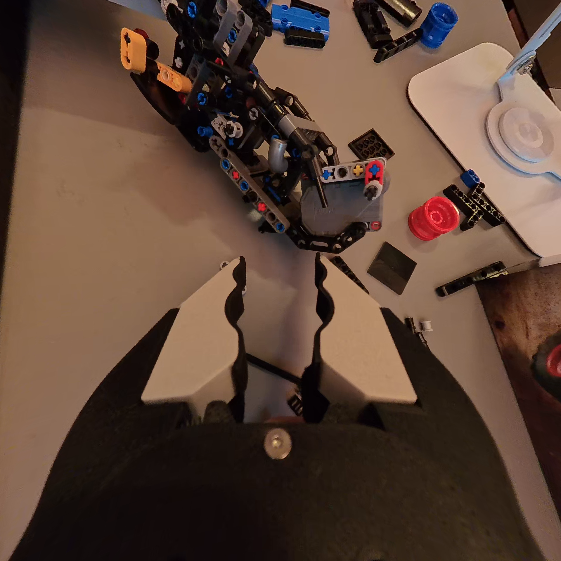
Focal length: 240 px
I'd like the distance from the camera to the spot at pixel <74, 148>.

169 millimetres

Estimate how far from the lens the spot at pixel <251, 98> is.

118 millimetres

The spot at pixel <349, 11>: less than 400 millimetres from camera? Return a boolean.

True

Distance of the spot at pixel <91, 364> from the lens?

143 millimetres

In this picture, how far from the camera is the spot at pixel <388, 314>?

90 millimetres

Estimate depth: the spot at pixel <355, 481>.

44 millimetres

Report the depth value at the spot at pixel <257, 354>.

161 millimetres

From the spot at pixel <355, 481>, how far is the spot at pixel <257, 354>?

121 millimetres

